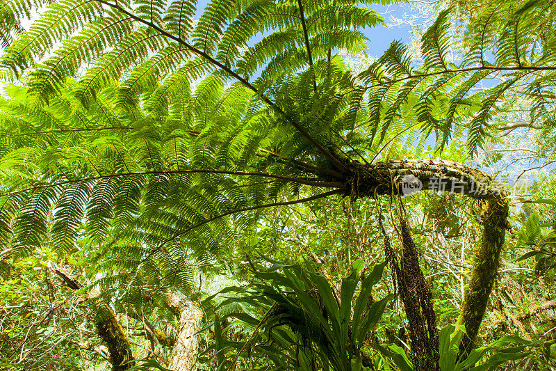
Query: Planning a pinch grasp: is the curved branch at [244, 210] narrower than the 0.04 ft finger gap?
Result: No
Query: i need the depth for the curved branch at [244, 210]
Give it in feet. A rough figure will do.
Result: Around 7 ft
